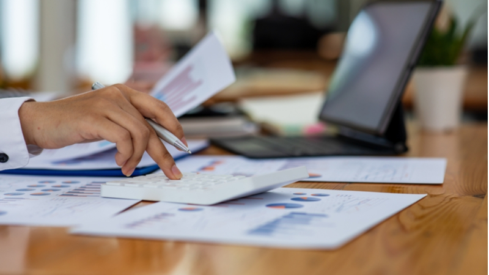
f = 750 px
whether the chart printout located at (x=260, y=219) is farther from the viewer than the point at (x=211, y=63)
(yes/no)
no
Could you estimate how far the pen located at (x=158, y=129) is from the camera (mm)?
762 millimeters
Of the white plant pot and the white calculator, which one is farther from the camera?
the white plant pot
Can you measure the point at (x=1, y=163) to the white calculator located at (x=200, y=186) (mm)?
241 millimeters
